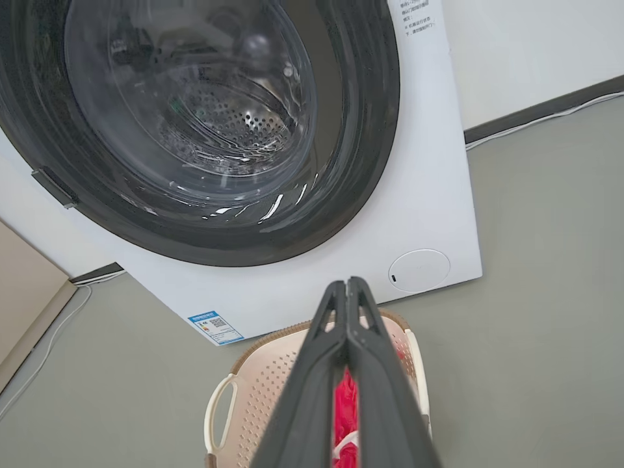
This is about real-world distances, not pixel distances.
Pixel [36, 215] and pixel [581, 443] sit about 185.7 cm from each other.
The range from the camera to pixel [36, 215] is 140.8 cm.
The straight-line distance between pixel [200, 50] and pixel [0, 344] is 151.1 cm.
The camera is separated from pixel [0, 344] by 127.5 cm.
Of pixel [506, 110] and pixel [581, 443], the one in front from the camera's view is pixel [581, 443].
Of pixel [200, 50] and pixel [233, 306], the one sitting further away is pixel [233, 306].
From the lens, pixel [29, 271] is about 145.0 cm away.
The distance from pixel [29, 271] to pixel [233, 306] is 130.0 cm.
